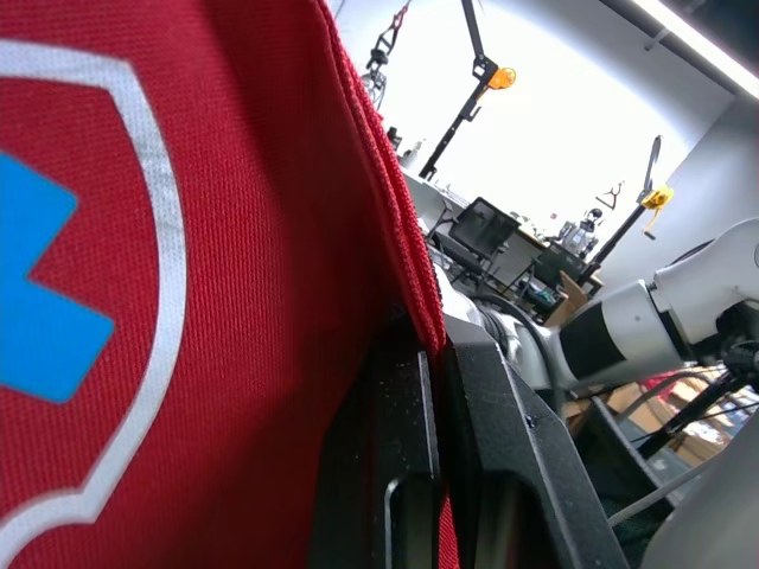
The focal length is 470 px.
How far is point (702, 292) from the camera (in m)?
0.280
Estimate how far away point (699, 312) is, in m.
0.281
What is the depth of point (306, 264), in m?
0.090
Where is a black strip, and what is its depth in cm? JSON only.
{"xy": [588, 346], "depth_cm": 32.8}
